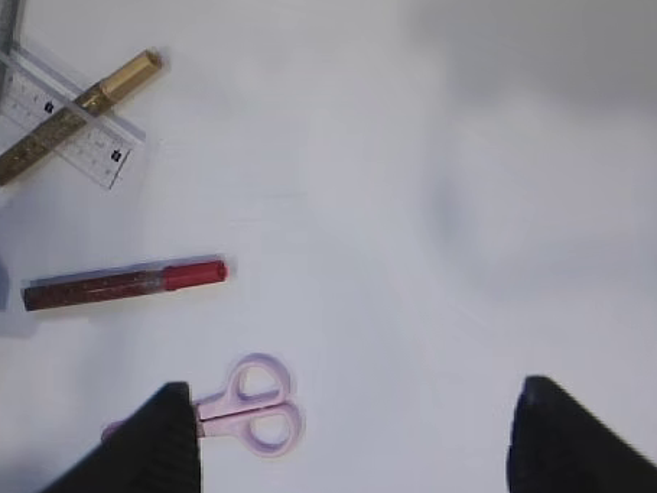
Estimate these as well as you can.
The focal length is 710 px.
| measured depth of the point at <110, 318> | 418 millimetres. |
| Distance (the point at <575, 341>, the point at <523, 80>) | 124 millimetres. |
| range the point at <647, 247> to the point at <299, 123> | 178 millimetres. |
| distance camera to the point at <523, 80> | 326 millimetres. |
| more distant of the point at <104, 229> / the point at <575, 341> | The point at <104, 229>. |
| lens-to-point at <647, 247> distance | 312 millimetres. |
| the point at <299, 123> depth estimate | 367 millimetres. |
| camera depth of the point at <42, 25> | 420 millimetres. |
